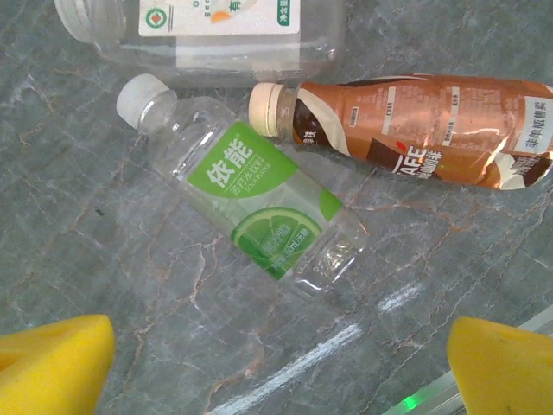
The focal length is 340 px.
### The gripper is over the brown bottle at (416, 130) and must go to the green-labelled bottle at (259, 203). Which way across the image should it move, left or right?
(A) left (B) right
(A)

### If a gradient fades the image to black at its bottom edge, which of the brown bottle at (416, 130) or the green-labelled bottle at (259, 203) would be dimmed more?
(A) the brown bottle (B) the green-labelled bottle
(B)

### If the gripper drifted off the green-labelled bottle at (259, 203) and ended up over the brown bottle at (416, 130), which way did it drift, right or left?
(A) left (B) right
(B)

